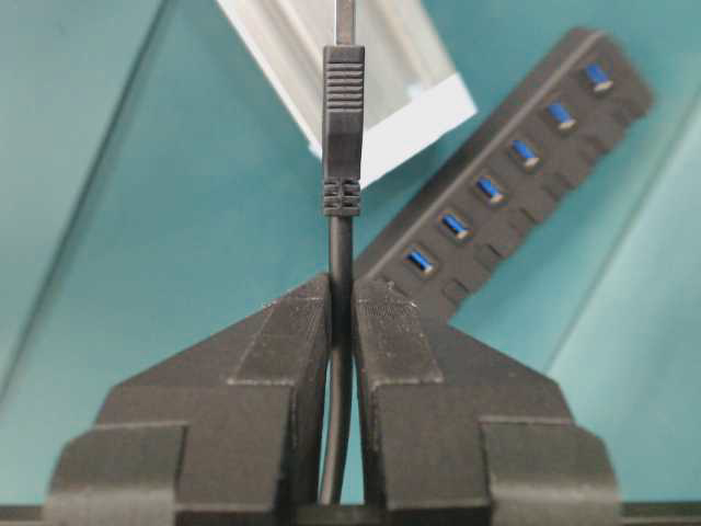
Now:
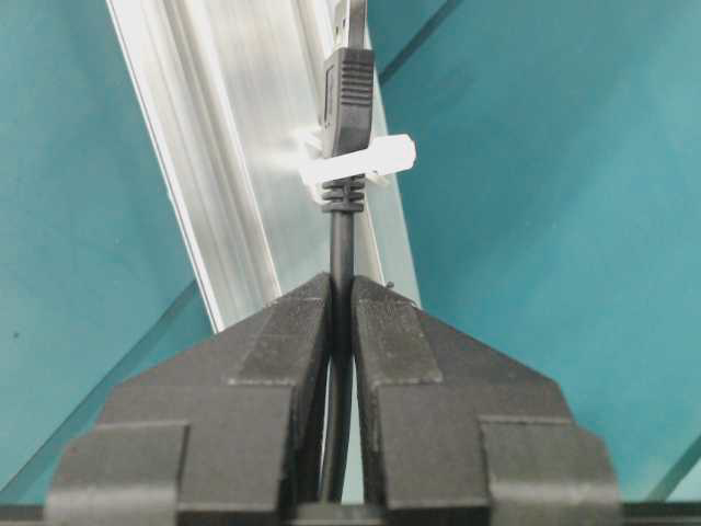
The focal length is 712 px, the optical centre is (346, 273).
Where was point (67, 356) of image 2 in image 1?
[93, 34]
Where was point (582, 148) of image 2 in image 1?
out of view
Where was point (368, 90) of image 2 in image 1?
moved
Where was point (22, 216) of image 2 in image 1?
out of view
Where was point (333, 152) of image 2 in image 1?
moved
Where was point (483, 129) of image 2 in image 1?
out of view
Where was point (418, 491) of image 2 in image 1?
on the gripper
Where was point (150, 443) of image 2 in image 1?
on the gripper
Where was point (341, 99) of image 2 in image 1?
moved
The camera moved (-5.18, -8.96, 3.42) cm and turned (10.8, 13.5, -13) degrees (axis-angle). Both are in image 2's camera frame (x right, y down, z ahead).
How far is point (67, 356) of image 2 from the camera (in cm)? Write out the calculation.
Same point in image 1: (93, 34)
Lens distortion: small
Without the rotation = (93, 34) rotated by (-10.8, -13.5, 13) degrees = (-44, 86)
Parallax in y = 86 - 356 = -270 px
Pixels from centre = 86 - 273 = -187 px
Depth = (focal length * move down - pixels from centre * move ahead) / parallax = (712 * (-8.96) - (-187) * 3.42) / (-270) = (-6379.52 - (-639.54)) / (-270) = -5739.98 / (-270) = 21.3 cm
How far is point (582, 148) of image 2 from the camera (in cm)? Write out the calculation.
Same point in image 1: out of view, so can't triangulate
Depth: about 25.6 cm
